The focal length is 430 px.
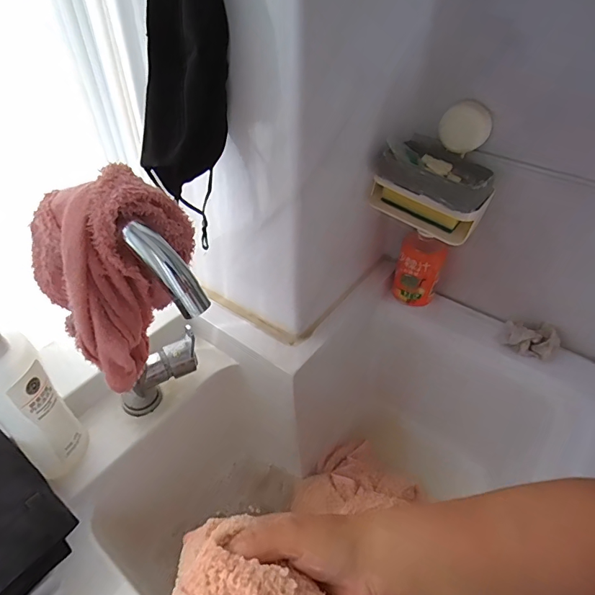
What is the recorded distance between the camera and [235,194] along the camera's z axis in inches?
21.45

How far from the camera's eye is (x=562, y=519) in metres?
0.297

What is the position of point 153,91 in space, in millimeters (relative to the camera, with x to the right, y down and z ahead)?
(-134, -191, 390)

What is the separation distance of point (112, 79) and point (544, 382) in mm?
637

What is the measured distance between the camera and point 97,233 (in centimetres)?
28.5

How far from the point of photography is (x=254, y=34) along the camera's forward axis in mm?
394

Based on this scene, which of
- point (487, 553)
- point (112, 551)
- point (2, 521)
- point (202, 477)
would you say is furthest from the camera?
point (202, 477)

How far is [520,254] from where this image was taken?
53.9 cm

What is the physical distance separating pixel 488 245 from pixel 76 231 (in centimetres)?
47.8

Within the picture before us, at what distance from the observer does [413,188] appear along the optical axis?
0.477 m

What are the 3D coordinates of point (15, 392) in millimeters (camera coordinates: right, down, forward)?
(-256, 86, 384)

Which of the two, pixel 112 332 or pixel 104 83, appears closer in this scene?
pixel 112 332

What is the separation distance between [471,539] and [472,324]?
36.5 centimetres

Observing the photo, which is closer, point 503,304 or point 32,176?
point 32,176

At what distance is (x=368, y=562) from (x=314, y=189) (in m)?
0.401

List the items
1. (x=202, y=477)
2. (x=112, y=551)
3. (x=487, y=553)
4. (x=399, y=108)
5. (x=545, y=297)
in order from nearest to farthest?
(x=487, y=553)
(x=112, y=551)
(x=399, y=108)
(x=545, y=297)
(x=202, y=477)

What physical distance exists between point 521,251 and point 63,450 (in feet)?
1.898

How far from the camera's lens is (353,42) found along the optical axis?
43.4 centimetres

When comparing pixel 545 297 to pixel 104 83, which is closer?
pixel 104 83

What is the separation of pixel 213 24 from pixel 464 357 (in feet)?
1.638

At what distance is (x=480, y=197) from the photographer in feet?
1.468

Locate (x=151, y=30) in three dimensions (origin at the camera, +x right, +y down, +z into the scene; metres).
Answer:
(-0.126, -0.231, 0.363)

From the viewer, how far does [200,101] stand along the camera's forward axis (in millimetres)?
384
